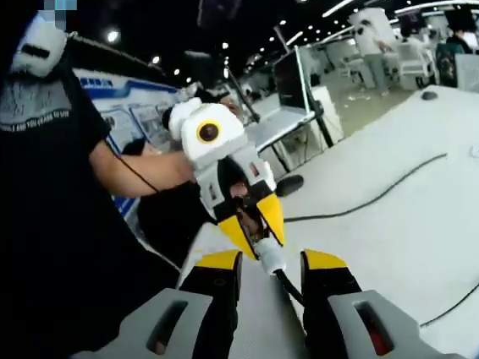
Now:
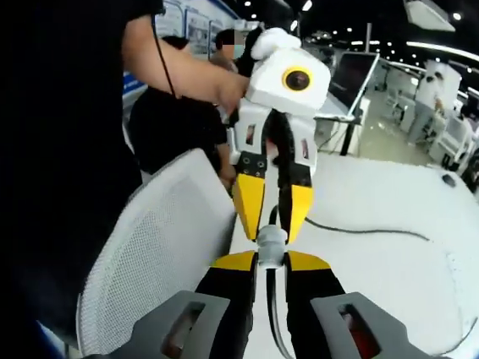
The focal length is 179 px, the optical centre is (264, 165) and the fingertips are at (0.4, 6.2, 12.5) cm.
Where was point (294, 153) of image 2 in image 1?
[247, 178]
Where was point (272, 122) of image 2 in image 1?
[224, 169]
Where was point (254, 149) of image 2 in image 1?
[219, 199]
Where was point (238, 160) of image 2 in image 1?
[215, 216]
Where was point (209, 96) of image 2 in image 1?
[178, 179]
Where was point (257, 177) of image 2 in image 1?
[230, 216]
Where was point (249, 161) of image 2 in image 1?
[219, 211]
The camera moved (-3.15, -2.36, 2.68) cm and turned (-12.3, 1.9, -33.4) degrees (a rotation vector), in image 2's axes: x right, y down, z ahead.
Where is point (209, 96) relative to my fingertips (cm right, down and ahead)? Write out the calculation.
Match in image 1: (178, 179)
Lens distortion: too large to triangulate
Estimated depth ≈ 25.0 cm
Right of the camera ≈ -8.4 cm
Down from the camera ≈ -10.5 cm
Offset = (right, down, depth) − fingertips = (-8.4, -10.5, 25.0) − (0.4, 6.2, 12.5) = (-8.8, -16.7, 12.5) cm
If I closed now, would that point be between the fingertips? no
